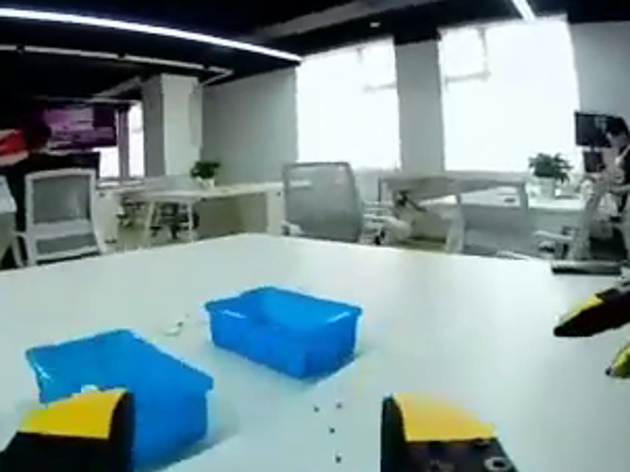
Q1. What is the depth value of the point at [504, 11]?
A1. 409.4 cm

Q2. Estimate the distance from the camera to the white table located at [506, 348].
A2. 50.4 cm

Q3. what depth is the resistors located at [335, 458] at
A3. 31.6 cm

Q4. Given the point at [400, 23] and the point at [283, 156], return the one closer to the camera.
A4. the point at [400, 23]

Q5. What is the distance between the resistors located at [335, 458] and the white table located at [506, 348], measured point to point?
A5. 29.3 cm

Q6. what's the gap in depth from the point at [529, 346] to the point at [344, 113]
A6. 485.0 cm

Q7. So how far is the point at [529, 346] from the point at [504, 11]?
A7. 480.5 cm

Q8. What is the depth value of the point at [69, 381]?
A8. 37.9 cm

